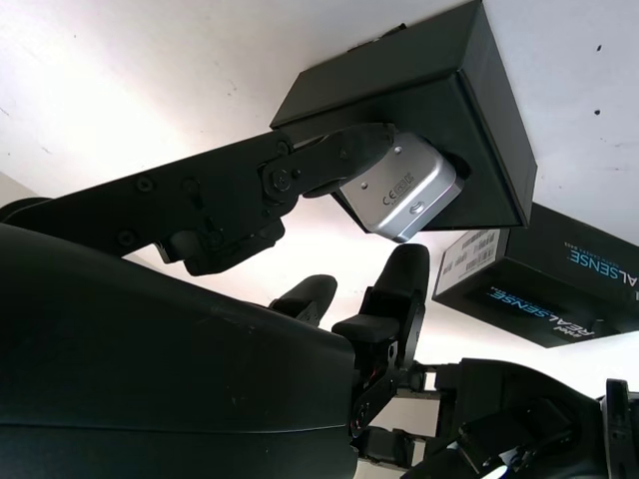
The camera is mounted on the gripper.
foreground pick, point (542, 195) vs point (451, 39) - point (451, 39)
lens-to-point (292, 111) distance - 168 millimetres
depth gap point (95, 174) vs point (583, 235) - 186 millimetres
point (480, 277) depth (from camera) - 223 millimetres
